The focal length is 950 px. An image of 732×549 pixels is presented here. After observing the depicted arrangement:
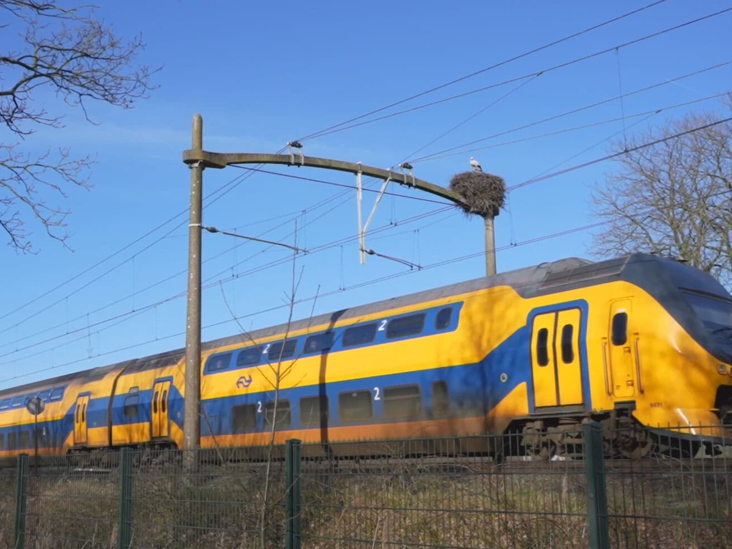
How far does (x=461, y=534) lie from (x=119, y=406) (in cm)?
2029

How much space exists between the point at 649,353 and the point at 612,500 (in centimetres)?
822

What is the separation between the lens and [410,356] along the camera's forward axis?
16.6 meters

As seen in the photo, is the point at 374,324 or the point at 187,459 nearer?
the point at 187,459

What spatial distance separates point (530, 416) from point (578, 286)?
2.10 meters

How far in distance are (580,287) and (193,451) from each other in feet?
25.2

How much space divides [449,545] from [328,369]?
1229 centimetres

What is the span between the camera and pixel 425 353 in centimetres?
1636

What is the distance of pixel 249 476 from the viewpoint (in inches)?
289

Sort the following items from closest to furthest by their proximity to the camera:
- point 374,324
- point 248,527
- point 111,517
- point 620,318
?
point 248,527, point 111,517, point 620,318, point 374,324

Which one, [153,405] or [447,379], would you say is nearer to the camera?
[447,379]

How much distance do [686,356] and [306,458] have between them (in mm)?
7551

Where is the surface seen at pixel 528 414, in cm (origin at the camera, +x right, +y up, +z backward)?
(246, -212, -1466)

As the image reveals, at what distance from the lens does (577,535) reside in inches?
239

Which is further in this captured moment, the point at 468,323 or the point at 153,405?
the point at 153,405

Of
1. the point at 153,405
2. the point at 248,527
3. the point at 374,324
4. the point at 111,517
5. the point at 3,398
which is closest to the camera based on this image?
the point at 248,527

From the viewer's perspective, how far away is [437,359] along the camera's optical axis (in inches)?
634

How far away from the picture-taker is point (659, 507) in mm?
5853

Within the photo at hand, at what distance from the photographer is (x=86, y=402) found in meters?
26.8

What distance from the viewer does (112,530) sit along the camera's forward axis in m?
8.85

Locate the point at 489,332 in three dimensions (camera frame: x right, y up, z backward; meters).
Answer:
(2.00, -0.93, -15.54)

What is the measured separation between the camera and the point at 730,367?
1391cm

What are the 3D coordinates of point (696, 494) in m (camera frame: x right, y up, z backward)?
(1.91, -1.27, -5.63)
